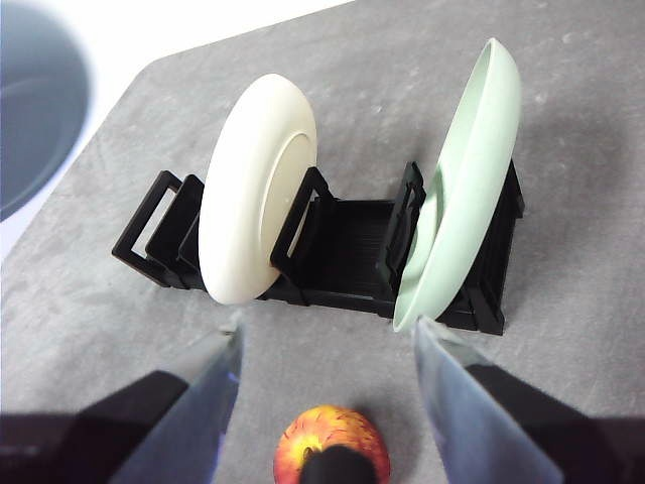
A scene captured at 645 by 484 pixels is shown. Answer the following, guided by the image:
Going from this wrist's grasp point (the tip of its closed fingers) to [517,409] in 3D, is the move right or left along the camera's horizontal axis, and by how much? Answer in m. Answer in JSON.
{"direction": "right", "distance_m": 0.034}

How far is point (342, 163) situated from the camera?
0.53m

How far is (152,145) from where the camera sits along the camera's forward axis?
77.3cm

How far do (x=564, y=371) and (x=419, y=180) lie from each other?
0.18 m

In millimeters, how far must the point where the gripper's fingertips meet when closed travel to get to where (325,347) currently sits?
278

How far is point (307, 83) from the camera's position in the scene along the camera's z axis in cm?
65.6

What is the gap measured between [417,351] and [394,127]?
430 millimetres

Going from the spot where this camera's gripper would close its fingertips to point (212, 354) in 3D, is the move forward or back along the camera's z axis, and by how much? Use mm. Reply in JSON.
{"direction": "back", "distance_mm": 32}

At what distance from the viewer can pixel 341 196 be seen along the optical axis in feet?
1.64

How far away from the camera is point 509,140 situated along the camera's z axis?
0.782 feet

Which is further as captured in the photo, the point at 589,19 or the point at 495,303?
the point at 589,19

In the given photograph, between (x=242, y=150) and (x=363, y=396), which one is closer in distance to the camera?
(x=242, y=150)

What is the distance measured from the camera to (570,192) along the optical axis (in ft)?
1.23

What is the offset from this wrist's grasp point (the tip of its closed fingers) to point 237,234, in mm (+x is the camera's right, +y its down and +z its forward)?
(-65, -30, 185)

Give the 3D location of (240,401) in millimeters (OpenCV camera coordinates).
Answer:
(-82, 146, 412)

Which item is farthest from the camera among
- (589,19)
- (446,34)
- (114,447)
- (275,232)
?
(446,34)

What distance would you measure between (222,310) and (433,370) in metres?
0.40

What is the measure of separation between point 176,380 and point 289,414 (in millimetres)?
315

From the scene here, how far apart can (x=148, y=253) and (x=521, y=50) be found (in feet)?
1.49

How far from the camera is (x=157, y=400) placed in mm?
83

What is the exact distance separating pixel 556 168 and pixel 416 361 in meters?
0.33

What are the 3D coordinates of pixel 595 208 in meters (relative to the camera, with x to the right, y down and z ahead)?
(0.207, -0.025, 0.358)

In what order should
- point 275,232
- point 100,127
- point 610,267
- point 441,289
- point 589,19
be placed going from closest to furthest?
point 441,289
point 610,267
point 275,232
point 589,19
point 100,127

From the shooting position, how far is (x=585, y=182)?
374 millimetres

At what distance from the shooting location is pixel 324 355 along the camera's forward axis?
0.40 meters

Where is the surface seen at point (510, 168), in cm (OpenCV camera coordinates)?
(13.2, -5.3, 33.5)
